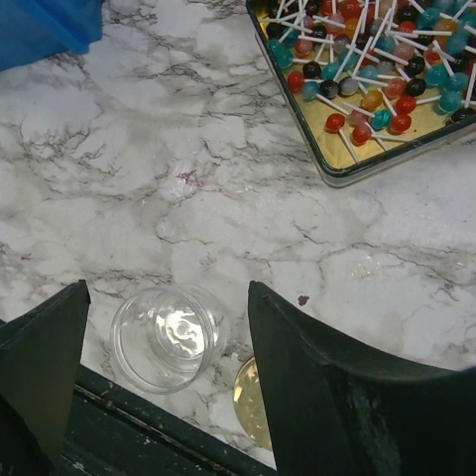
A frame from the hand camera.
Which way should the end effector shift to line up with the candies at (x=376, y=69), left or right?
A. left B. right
B
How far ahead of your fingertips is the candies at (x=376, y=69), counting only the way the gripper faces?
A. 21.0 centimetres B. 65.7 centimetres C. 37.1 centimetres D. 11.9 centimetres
A
